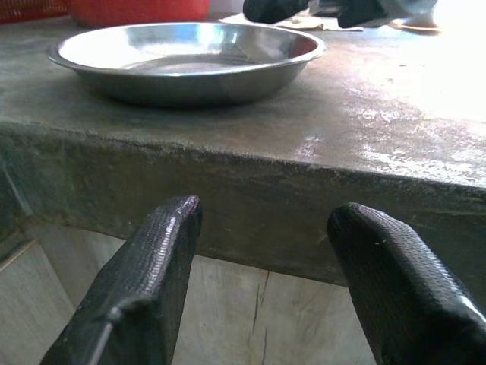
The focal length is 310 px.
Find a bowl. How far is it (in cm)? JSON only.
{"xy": [168, 65], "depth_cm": 26.4}
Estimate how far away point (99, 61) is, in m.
0.236
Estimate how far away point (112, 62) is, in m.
0.244
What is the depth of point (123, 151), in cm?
15.7
